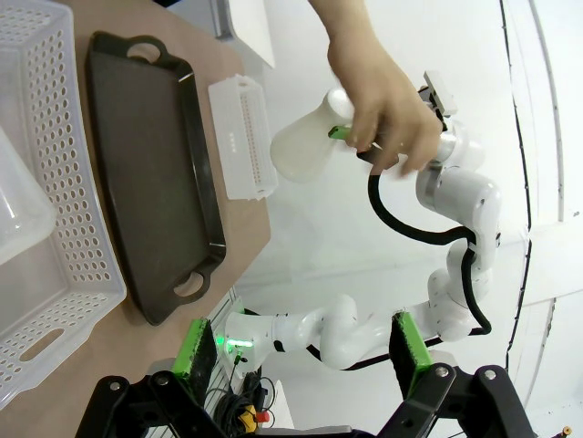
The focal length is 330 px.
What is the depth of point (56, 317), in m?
0.24
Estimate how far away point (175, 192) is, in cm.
52.8
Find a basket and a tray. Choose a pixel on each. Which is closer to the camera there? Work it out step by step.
Basket: pixel (238, 102), depth ≈ 67.9 cm
Tray: pixel (150, 145), depth ≈ 46.7 cm
Comparison: 46.7 < 67.9
Closer to the camera: tray
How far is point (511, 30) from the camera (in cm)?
123.2
